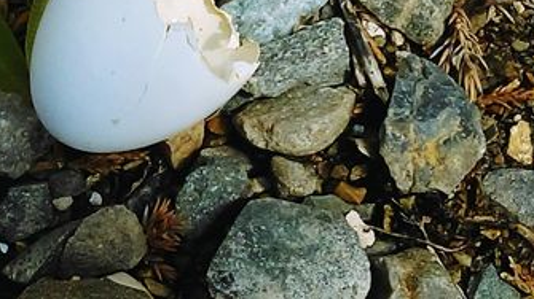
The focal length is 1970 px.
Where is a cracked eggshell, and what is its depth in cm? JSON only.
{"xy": [131, 51], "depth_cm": 30.3}
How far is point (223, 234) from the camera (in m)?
0.331
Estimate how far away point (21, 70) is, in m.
0.339
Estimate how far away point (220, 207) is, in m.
0.331
